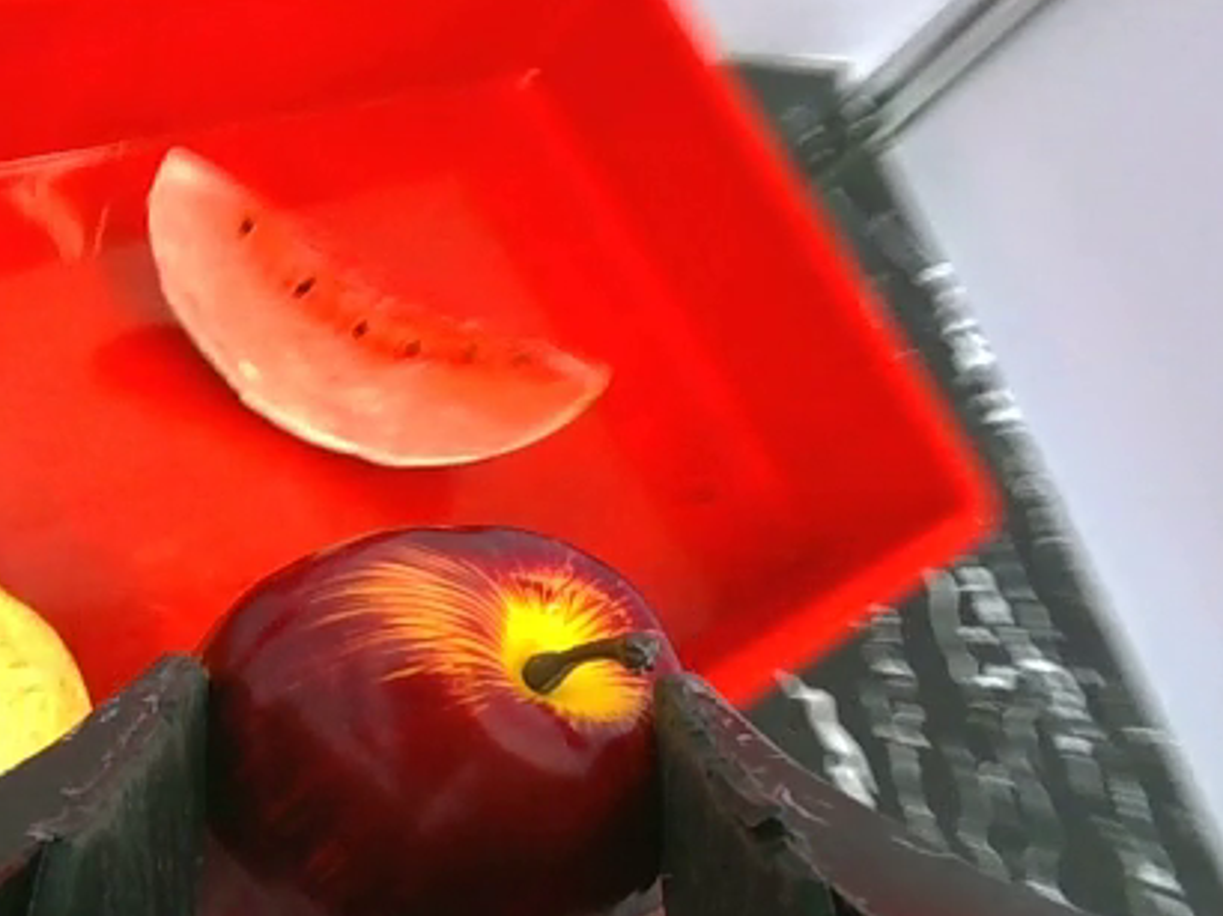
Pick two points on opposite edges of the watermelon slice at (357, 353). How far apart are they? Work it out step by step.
Physical span ≈ 13.5 cm
Edge pixels: (151, 245), (528, 444)
Span in pixels = √((528 - 151)² + (444 - 245)²) = 426 px
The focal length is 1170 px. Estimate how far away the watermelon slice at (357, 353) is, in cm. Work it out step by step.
Depth = focal length × physical span / span in pixels = 1170 × 13.5 / 426 = 37.1 cm
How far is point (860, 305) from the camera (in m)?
0.449
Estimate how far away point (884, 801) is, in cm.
47.1
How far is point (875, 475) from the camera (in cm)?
46.3
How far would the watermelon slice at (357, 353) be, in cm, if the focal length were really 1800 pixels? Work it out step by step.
Depth = focal length × physical span / span in pixels = 1800 × 13.5 / 426 = 57.0 cm
